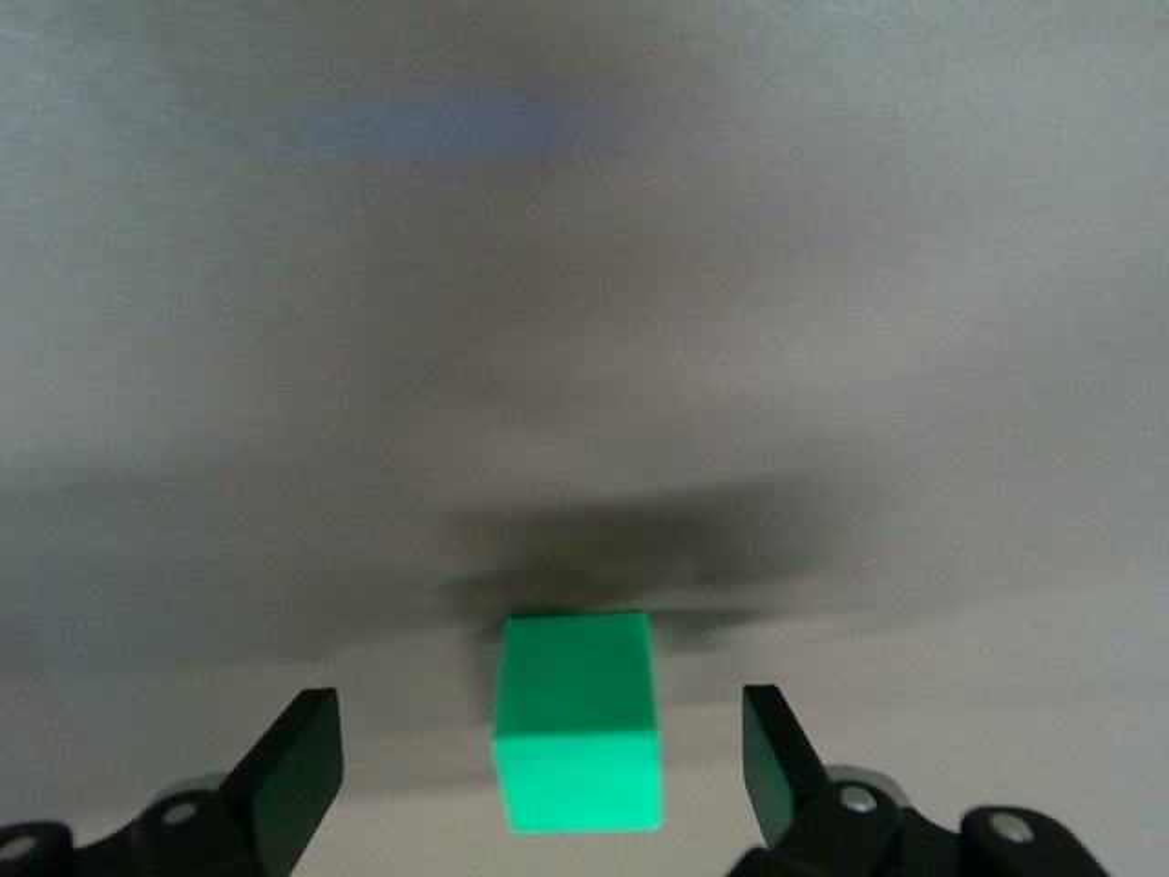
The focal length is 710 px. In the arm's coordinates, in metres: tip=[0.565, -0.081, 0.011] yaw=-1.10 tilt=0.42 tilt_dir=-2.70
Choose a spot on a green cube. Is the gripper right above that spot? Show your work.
Green cube: at (578, 748)
Spot straight below the gripper: (542, 698)
Offset right in the image ≈ 0.009 m
Offset up in the image ≈ 0.001 m
Image right, in the arm's axes = (cos(yaw), sin(yaw)) = (cos(-1.10), sin(-1.10)) = (0.454, -0.891)
Image up, in the arm's axes = (-sin(yaw), cos(yaw)) = (0.891, 0.454)
Move = offset right * image right + offset up * image up = 0.009 * (0.454, -0.891) + 0.001 * (0.891, 0.454) = (0.005, -0.008) m
New position = tip + move = (0.565, -0.081) + (0.005, -0.008) = (0.570, -0.089) m
Length of the move = sqrt(0.005^2 + (-0.008)^2) = 0.009 m
Lined up (within 0.02 m)? 0.009 < 0.02, so yes
